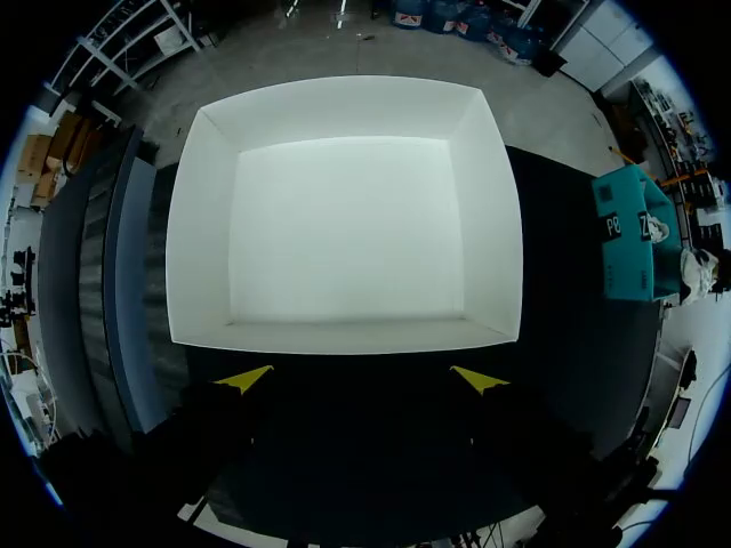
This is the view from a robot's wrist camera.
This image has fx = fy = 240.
For the spot at (444, 155) and the spot at (189, 226), which is farther from the camera? Answer: The spot at (444, 155)
For the spot at (356, 106) and the spot at (504, 102), which is farther from the camera? Answer: The spot at (504, 102)
So how far away from us is the spot at (345, 486) in this picture? Answer: 345 mm
Camera distance of the spot at (386, 131)? Answer: 333 mm
Any idea how far the spot at (356, 106) is from the spot at (386, 131)? Answer: 79 mm
How far is the spot at (426, 470) from where the picture was taken? Answer: 347 mm
